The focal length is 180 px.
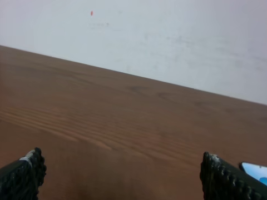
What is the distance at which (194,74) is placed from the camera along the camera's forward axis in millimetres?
600

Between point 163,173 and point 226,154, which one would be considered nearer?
point 163,173

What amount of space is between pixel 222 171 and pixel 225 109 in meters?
0.506

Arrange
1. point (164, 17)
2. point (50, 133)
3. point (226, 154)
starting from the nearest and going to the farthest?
point (50, 133), point (226, 154), point (164, 17)

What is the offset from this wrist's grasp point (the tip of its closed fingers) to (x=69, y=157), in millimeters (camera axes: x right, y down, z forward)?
(-98, 59, 193)

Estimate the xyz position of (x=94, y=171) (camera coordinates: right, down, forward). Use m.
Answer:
(-0.061, 0.111, 0.276)

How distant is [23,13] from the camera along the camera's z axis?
55.8 cm

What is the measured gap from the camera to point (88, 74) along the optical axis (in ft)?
1.848

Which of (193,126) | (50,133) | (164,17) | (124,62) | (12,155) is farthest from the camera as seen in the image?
(124,62)

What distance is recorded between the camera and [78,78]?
528 millimetres

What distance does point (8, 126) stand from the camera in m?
0.315

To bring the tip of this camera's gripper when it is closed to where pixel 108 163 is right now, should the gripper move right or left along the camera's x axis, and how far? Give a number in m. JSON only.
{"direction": "left", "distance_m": 0.036}

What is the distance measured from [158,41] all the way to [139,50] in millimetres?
64

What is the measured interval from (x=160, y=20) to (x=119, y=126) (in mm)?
342

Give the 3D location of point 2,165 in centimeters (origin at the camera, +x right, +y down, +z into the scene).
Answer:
(-19.0, 9.6, 25.0)

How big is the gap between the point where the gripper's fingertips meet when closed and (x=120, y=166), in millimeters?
213

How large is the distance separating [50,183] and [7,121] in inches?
6.37

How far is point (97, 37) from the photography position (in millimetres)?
571

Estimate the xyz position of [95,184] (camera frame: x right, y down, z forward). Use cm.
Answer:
(-5.5, 12.2, 25.9)

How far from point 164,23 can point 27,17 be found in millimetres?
437

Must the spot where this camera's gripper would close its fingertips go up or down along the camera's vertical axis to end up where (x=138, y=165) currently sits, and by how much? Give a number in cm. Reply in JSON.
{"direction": "down", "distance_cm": 7.6}

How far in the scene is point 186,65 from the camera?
1.929ft

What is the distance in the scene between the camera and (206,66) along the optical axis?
23.03 inches

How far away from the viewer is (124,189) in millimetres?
261

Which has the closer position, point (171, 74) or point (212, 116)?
point (212, 116)

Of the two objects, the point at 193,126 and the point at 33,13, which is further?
the point at 33,13

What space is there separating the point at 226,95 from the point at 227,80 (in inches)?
2.19
